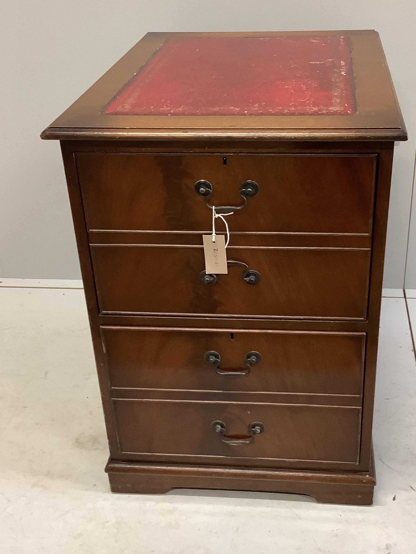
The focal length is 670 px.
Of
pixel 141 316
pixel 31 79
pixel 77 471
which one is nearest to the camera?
pixel 141 316

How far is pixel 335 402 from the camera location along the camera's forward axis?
1.33 metres

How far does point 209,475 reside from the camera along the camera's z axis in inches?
57.3

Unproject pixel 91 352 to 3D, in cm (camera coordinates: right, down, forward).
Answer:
(-33, 21, 192)

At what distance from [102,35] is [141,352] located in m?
0.95

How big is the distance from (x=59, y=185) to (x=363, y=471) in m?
1.21

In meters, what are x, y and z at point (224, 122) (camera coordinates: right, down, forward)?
(0.03, -0.25, 1.10)

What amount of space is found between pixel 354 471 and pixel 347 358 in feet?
0.94

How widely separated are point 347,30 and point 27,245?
1.19 metres

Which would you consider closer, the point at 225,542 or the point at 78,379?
the point at 225,542

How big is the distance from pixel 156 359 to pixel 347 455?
0.44 m

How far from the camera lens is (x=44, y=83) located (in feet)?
6.26

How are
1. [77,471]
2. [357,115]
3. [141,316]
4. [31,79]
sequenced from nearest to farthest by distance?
1. [357,115]
2. [141,316]
3. [77,471]
4. [31,79]

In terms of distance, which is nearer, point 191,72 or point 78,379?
point 191,72

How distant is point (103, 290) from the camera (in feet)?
4.21

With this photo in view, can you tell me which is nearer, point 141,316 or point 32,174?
point 141,316

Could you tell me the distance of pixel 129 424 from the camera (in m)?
1.43

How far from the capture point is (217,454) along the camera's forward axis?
1.44 m

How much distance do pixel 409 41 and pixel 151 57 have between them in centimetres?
69

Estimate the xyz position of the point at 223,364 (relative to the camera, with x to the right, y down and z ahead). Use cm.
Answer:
(3, 17, 134)

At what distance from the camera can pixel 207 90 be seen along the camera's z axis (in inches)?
49.5

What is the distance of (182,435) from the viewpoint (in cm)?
143

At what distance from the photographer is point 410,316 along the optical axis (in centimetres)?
196
